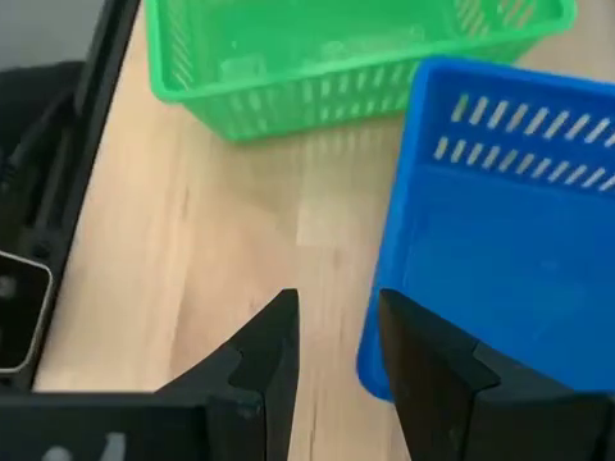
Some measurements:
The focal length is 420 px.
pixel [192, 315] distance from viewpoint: 0.18m
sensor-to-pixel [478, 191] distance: 0.19m
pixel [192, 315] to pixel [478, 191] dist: 0.14m
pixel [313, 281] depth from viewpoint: 0.18m
